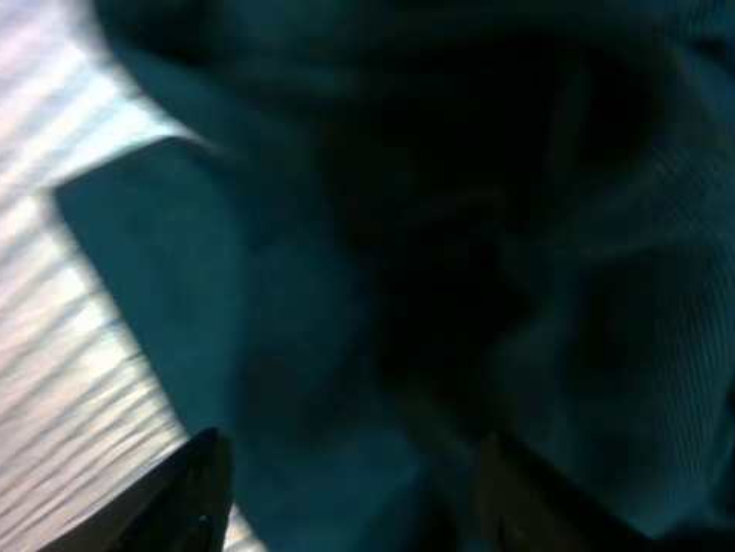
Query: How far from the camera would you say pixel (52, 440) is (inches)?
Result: 5.9 in
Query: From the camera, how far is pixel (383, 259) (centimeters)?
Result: 14.7 cm
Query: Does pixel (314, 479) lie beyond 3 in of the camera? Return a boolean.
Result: True
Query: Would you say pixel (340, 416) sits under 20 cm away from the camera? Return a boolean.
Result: True
